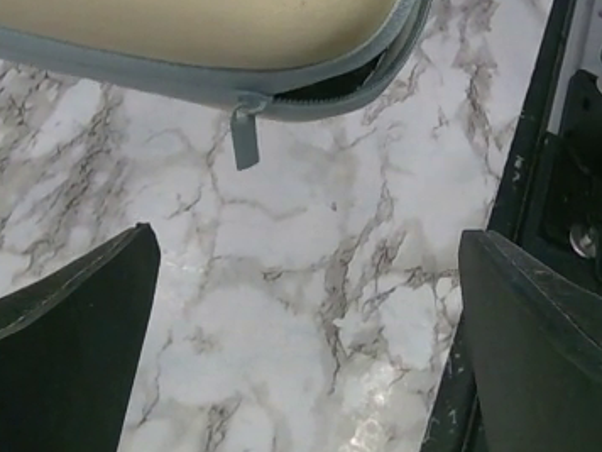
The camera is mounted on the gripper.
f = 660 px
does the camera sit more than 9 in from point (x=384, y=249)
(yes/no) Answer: Yes.
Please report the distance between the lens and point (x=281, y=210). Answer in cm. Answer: 44.6 cm.
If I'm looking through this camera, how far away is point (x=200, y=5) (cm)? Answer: 11.7 cm.
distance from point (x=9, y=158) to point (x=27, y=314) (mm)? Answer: 352 mm.
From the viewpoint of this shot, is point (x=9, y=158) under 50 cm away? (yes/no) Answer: Yes.
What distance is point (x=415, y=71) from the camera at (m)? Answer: 0.542 m.
